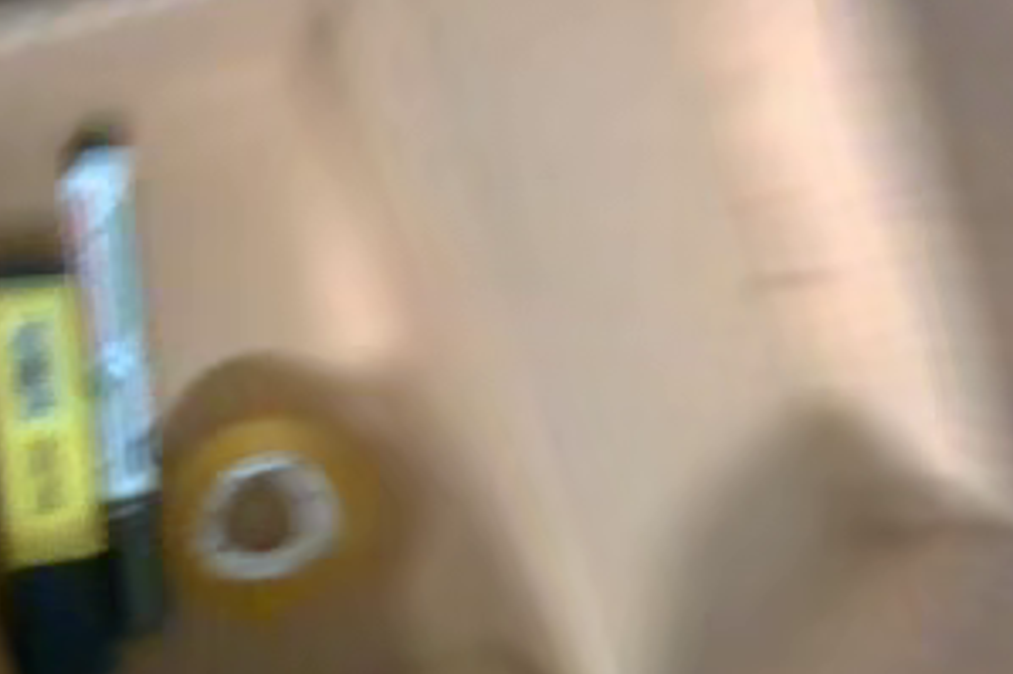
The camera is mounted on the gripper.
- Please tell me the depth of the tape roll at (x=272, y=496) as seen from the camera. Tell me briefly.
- Estimated at 12.6 inches.
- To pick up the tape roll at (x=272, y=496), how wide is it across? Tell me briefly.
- roughly 2.4 inches
